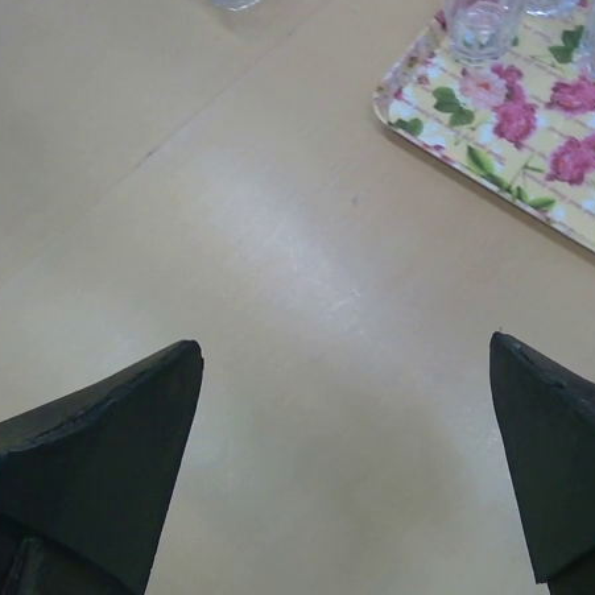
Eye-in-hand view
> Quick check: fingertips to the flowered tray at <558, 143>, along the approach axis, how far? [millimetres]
Along where the gripper points, the separation between its tips and the flowered tray at <558, 143> is 211 mm.
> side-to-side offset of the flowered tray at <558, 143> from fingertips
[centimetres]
Taken left-right from the claw, the flowered tray at <558, 143> is located 13.7 cm right.
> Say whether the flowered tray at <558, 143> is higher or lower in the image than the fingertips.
In the image, the flowered tray at <558, 143> appears higher than the fingertips.
